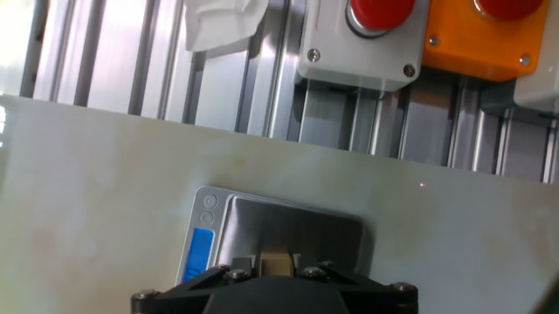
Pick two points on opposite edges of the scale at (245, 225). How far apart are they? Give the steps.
Actual size ≈ 12.6 cm
Edges: (186, 235), (364, 226)
Size in the image = sqrt((364 - 186)^2 + (235 - 226)^2) = 178 px
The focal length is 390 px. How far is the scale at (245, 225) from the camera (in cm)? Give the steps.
Distance = focal length * actual size / size in the image = 390 * 12.6 / 178 = 27.6 cm
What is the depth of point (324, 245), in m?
0.278
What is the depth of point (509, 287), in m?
0.298
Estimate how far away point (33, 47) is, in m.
0.290
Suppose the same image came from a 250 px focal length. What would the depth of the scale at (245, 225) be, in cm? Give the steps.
Distance = focal length * actual size / size in the image = 250 * 12.6 / 178 = 17.7 cm
